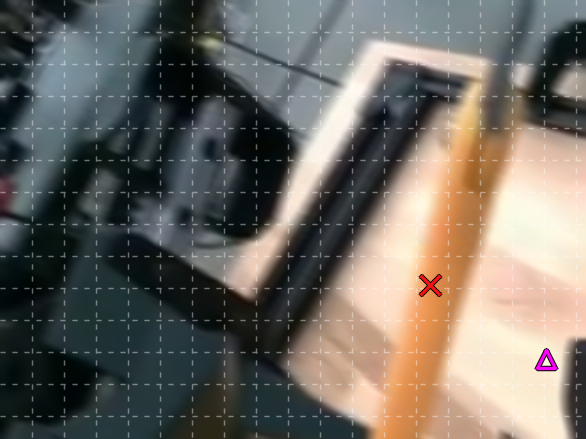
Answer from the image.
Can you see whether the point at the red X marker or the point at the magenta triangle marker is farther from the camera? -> The point at the magenta triangle marker.
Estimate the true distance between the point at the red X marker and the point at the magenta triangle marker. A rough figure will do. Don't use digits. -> Forty centimetres.
